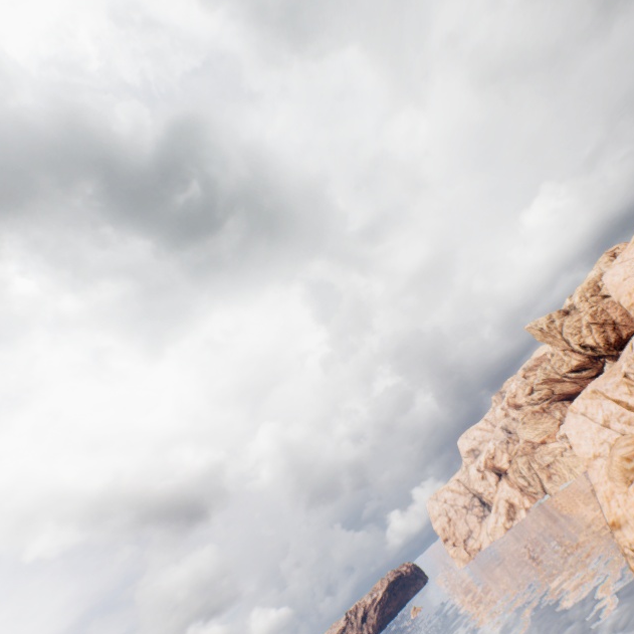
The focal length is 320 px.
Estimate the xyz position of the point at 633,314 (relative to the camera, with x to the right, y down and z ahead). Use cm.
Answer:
(3713, -21, 3754)

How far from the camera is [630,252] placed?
43602 mm

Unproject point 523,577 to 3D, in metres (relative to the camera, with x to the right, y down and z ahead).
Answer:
(48.89, 61.51, 75.77)

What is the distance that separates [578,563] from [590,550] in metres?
3.57

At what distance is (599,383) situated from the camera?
129ft

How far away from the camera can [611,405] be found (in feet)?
127

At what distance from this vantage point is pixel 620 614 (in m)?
40.6

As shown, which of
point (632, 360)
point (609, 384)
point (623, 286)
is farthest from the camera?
point (623, 286)

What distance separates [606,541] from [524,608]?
20184 mm

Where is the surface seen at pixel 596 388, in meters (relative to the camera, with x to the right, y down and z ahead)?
(34.51, 8.84, 39.56)

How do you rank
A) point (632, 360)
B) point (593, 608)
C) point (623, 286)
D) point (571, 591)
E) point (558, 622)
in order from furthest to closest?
point (571, 591) → point (558, 622) → point (593, 608) → point (623, 286) → point (632, 360)

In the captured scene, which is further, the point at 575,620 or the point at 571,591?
the point at 571,591

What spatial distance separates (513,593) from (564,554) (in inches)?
574

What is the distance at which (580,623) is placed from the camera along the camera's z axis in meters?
45.3

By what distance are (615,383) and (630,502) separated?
14.2 m

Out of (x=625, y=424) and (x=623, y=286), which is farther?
(x=623, y=286)

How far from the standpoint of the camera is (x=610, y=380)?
37.3 m

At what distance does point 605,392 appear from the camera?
37910 mm

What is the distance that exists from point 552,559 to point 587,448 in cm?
5055

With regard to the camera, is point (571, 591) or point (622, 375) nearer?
point (622, 375)

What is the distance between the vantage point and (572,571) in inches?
2363

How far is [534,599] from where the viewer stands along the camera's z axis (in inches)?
2455

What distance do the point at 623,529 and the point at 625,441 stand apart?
1036 cm
